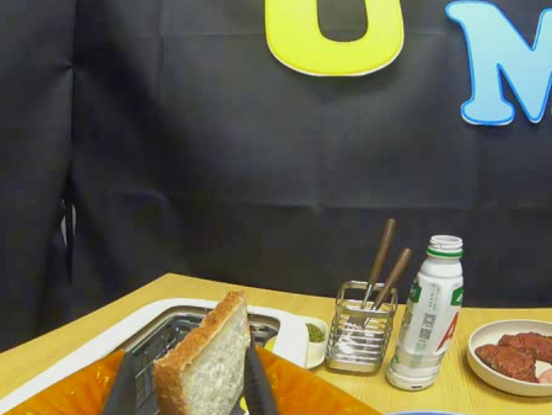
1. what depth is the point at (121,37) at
Its depth is about 750 millimetres.
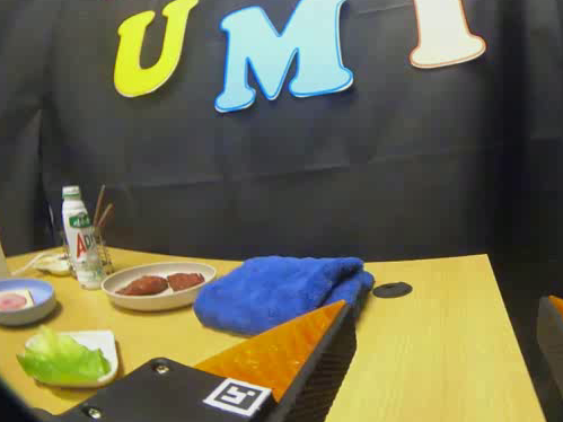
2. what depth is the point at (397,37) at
Its depth is about 534 millimetres.
